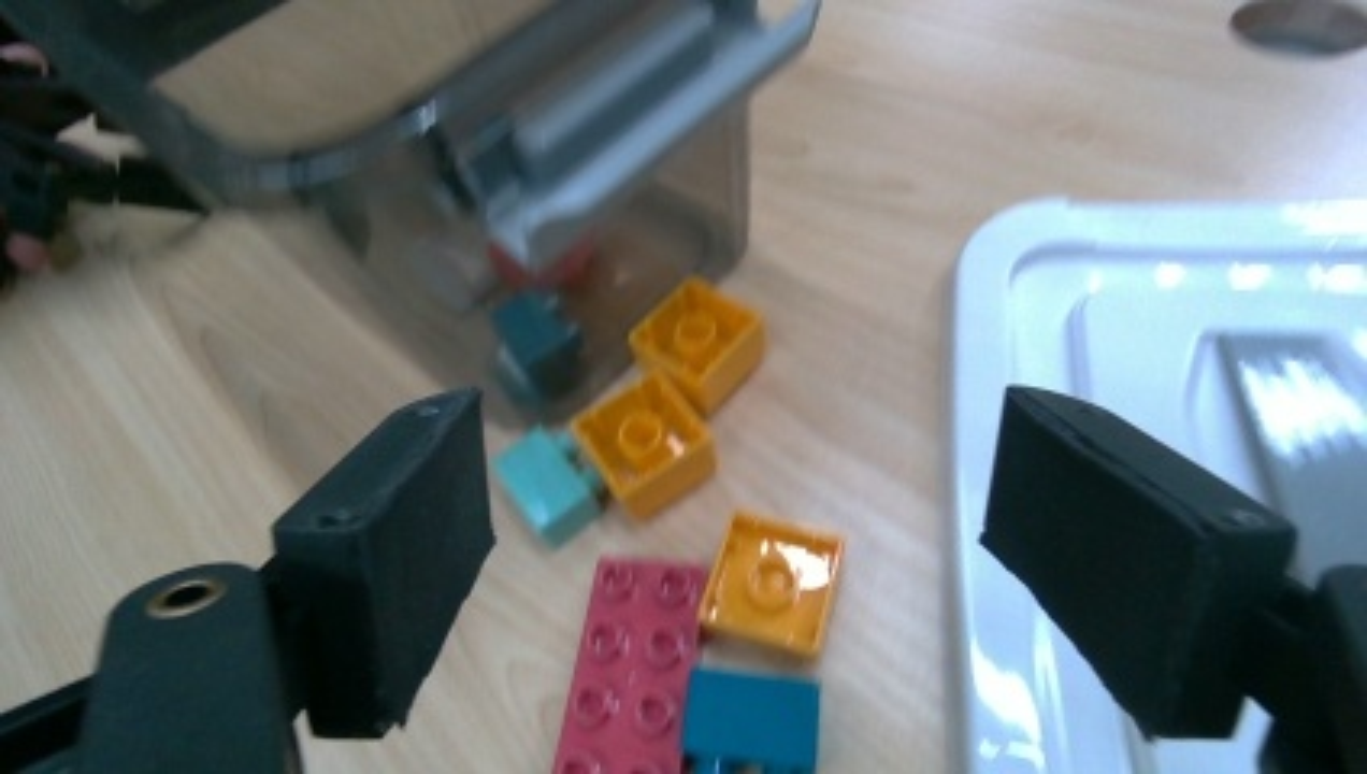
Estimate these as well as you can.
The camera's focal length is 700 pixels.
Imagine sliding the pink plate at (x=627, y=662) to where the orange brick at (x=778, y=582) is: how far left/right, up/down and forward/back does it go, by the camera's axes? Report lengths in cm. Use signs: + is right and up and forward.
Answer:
[4.0, 1.9, 0.7]
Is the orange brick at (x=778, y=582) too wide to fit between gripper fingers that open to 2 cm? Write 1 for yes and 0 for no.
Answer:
1
